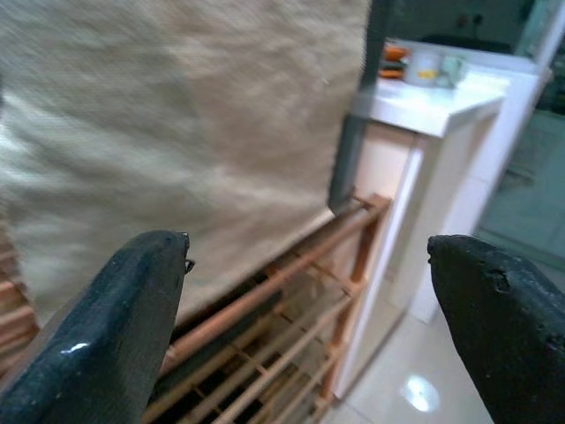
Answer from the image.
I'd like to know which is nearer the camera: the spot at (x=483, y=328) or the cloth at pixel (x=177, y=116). The spot at (x=483, y=328), it seems.
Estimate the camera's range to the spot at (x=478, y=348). Roughly 7.9 centimetres from the viewpoint.
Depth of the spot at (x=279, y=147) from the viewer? Its depth is about 32.1 centimetres.
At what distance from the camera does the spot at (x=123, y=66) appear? It's roughly 18.9 centimetres from the lens.
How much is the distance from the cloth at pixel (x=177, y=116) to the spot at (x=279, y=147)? roughly 11.5 centimetres
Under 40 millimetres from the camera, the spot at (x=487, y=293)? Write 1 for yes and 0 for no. 0
